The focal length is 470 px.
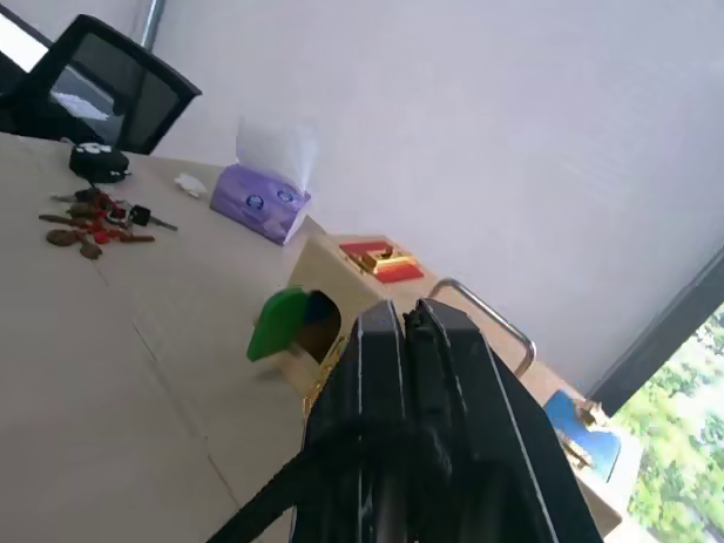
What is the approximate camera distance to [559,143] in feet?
2.63

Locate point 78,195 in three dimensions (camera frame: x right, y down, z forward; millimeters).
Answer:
(-312, -84, 499)

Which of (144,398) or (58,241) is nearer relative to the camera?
(144,398)

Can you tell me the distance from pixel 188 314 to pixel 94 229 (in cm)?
14.3

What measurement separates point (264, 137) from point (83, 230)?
0.811 feet

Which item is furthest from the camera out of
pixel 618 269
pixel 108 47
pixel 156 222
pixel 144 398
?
pixel 108 47

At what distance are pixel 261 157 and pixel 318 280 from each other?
0.953 ft

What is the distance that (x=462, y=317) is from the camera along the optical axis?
8.1 cm

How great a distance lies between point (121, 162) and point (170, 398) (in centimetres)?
36.9

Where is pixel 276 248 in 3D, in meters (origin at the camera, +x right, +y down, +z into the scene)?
(-0.119, -0.033, 0.643)

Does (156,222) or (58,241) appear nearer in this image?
(58,241)

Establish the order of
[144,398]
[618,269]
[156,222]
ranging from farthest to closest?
[618,269]
[156,222]
[144,398]

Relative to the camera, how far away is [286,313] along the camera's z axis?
390mm

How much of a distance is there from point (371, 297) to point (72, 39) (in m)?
1.09

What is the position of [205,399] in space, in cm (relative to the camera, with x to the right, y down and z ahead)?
(-12.4, 10.1, 36.5)

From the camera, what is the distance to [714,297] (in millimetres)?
752

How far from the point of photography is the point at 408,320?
85mm

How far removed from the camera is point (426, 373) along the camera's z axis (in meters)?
0.07

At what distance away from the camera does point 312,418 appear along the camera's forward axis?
0.223 ft

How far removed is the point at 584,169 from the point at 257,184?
1.815 ft

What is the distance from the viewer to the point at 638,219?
0.78 meters

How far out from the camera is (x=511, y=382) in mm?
68

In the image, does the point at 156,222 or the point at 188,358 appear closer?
the point at 188,358
